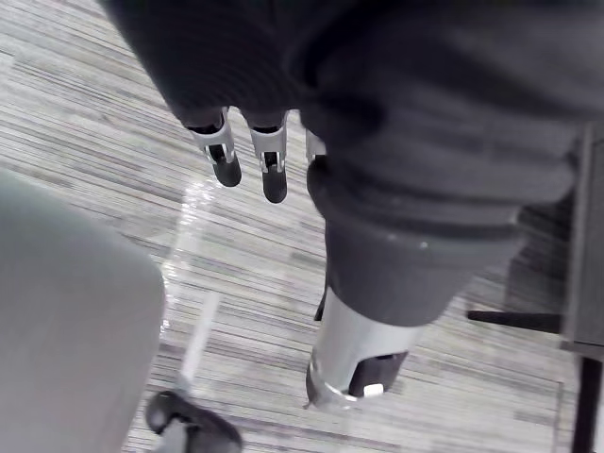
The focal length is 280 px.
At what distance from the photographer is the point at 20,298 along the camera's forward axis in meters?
0.109

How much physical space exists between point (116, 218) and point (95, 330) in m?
0.499

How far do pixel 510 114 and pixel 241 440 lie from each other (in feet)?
2.038

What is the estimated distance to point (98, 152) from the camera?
0.514 m

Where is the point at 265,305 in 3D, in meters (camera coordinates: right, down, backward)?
(-0.087, 0.131, -0.558)

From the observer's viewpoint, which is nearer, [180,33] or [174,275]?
[180,33]

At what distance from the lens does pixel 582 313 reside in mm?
440

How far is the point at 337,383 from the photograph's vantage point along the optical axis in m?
0.099

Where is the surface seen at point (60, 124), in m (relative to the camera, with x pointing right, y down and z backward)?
(-0.441, -0.202, -0.504)

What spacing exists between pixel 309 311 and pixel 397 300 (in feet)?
1.732

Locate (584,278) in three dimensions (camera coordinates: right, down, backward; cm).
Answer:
(43.5, 6.4, -45.4)

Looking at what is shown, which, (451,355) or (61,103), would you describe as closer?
(61,103)

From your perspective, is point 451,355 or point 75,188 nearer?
point 75,188

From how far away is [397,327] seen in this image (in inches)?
3.08

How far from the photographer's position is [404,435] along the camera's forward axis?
1.987 ft

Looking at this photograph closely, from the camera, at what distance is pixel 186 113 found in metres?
0.106

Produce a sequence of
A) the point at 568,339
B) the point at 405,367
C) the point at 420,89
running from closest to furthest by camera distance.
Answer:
the point at 420,89 < the point at 568,339 < the point at 405,367

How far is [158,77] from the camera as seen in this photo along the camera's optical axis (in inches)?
3.20

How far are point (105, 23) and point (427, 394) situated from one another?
100.9 centimetres

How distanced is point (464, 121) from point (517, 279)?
0.881m

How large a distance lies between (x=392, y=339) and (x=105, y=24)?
76.7 cm

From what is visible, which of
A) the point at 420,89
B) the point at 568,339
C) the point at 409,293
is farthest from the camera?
the point at 568,339

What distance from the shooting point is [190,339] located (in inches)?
20.18
